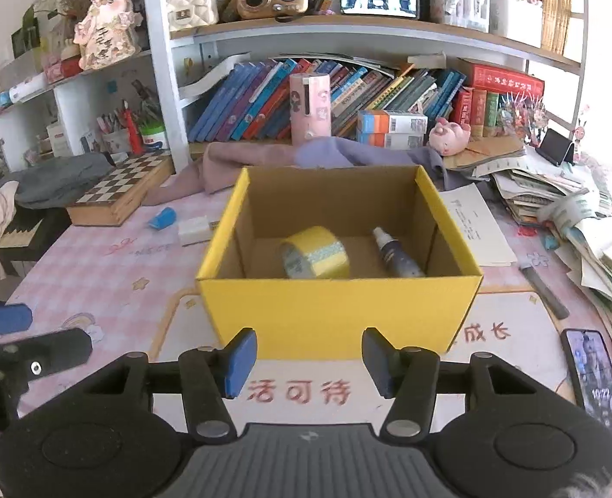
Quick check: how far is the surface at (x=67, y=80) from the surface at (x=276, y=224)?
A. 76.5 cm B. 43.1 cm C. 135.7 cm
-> A
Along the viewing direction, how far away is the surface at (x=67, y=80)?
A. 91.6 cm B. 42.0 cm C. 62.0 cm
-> C
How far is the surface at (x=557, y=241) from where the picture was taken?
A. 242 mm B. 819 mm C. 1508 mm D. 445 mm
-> D
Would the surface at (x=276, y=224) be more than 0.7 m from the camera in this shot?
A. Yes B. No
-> B
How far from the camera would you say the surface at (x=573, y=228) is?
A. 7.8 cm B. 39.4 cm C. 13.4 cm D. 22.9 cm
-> B
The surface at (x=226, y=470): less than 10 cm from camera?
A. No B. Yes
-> B
